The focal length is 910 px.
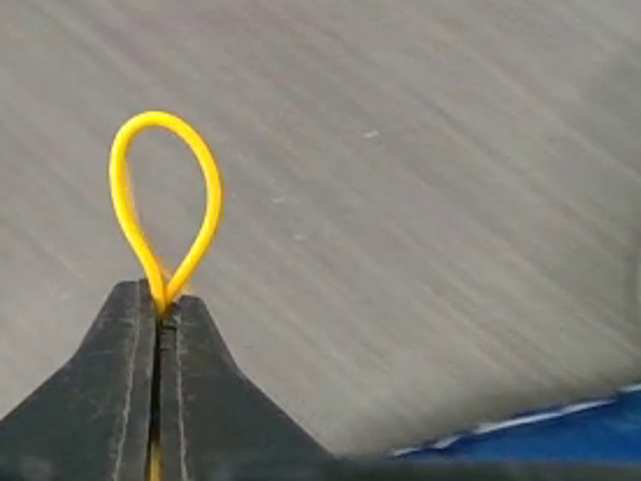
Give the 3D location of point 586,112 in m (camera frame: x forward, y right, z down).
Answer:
(0.475, 0.130, -0.064)

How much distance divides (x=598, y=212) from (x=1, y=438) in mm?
417

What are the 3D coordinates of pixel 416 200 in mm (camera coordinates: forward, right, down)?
(467, 46, -20)

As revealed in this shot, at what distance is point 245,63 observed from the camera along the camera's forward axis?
482 millimetres

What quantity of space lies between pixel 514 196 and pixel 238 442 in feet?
1.303

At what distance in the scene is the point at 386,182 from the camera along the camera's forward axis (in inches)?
18.47

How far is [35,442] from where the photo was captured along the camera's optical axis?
81mm

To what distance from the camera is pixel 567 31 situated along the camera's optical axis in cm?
48.4

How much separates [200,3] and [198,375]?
0.415 m

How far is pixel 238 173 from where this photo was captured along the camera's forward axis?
470 millimetres

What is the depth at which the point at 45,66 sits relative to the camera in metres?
0.482

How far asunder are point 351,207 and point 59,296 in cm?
15.6

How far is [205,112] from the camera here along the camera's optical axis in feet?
1.563

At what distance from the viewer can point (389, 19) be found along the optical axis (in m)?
0.485

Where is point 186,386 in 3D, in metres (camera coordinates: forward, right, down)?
(0.099, -0.015, 0.016)

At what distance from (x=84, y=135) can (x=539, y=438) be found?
0.875 ft

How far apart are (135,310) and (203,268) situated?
1.100 feet

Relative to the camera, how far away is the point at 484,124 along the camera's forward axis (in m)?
0.474
